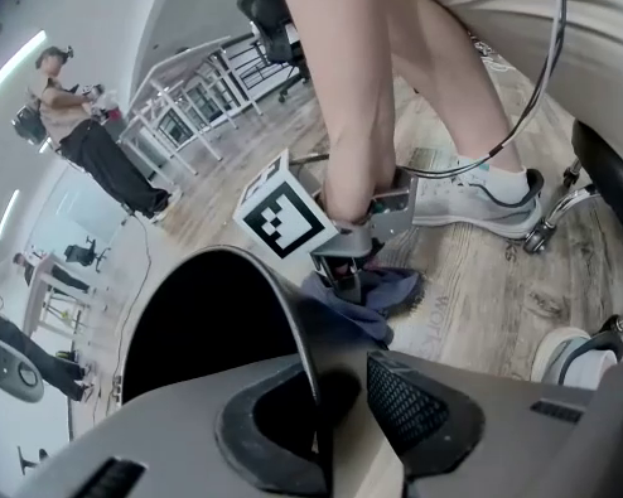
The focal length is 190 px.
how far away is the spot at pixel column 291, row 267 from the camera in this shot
About 43.8 centimetres
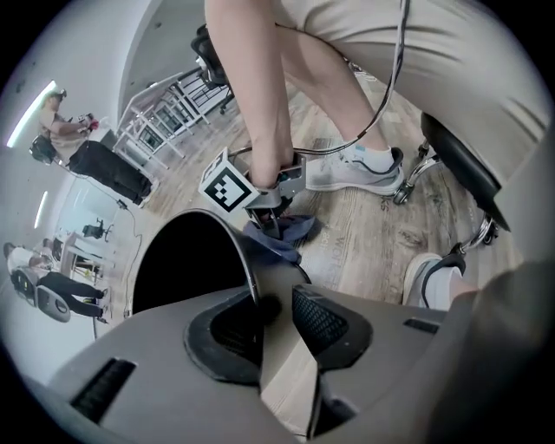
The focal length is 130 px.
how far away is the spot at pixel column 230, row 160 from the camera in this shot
About 16.4 centimetres
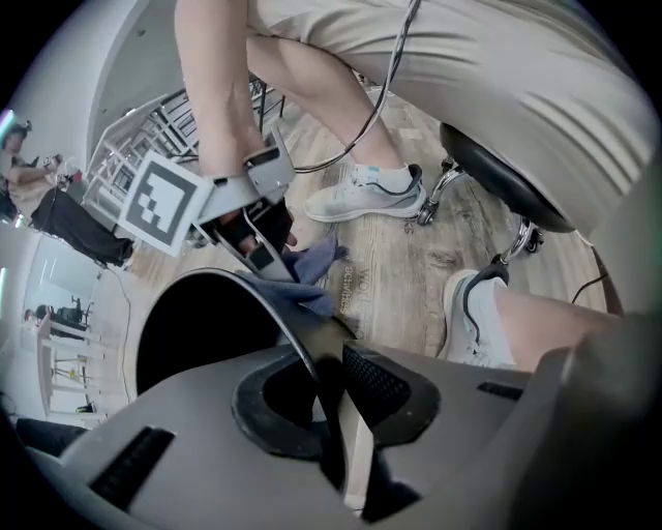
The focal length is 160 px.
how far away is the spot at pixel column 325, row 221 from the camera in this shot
About 40.2 centimetres
